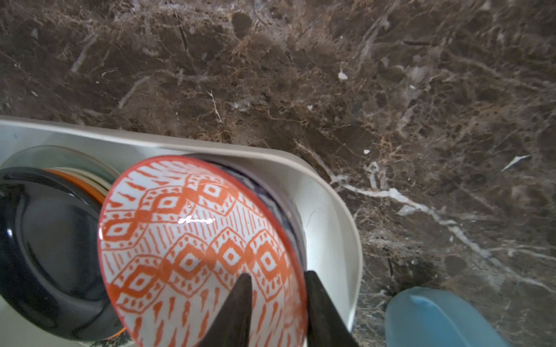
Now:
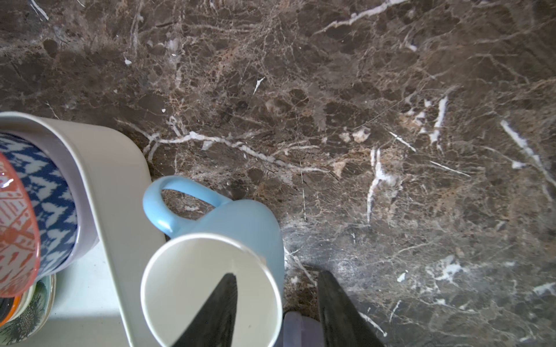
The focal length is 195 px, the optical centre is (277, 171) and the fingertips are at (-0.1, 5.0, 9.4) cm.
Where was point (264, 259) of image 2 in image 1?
out of view
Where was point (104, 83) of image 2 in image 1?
[298, 93]
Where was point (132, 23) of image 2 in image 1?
[371, 27]
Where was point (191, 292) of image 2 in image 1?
out of view
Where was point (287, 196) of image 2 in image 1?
[484, 300]
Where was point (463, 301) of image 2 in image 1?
out of view
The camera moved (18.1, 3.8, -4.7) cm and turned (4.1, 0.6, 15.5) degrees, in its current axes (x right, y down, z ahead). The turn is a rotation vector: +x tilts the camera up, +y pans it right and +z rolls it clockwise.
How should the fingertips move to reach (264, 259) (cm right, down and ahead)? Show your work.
Match in image 1: out of view, so can't triangulate
Depth ≈ 10.4 cm
Right of the camera ≈ -0.7 cm
Down from the camera ≈ 4.4 cm
Offset = (right, down, depth) - fingertips = (-0.7, 4.4, 10.4) - (-0.1, 5.0, 9.4) = (-0.6, -0.6, 1.0) cm
Between the fingers? maybe
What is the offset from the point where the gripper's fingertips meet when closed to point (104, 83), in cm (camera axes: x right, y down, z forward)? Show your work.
Match in image 1: (298, 93)
Lens distortion: small
With the camera's turn undone = (298, 93) rotated by (-4.1, -0.6, -15.5) degrees = (276, 106)
Disparity in x = 276 - 104 = 172 px
Pixels from centre = 276 - 277 = -1 px
Depth = (focal length × move right - pixels from centre × move ahead) / disparity = (195 × 18.1 - (-1) × (-4.7)) / 172 = (3529.5 - 4.7) / 172 = 3524.8 / 172 = 20.5 cm
Right of the camera ≈ -18.3 cm
Down from the camera ≈ -8.7 cm
Offset = (right, down, depth) - fingertips = (-18.3, -8.7, 20.5) - (-0.1, 5.0, 9.4) = (-18.2, -13.7, 11.1) cm
Between the fingers? no
